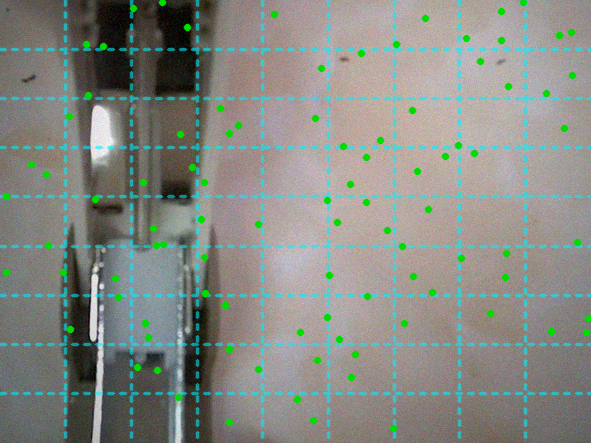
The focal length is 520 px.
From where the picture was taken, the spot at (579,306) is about 13 centimetres away.
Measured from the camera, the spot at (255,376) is 11 centimetres away.
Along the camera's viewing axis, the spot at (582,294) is 13 centimetres out.
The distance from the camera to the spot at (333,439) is 11 centimetres.
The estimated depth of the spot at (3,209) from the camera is 11 centimetres.
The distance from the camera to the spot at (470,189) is 13 centimetres.
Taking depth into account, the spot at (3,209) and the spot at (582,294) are 12 centimetres apart.
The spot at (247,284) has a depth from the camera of 11 centimetres.
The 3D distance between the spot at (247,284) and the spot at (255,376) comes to 2 centimetres.
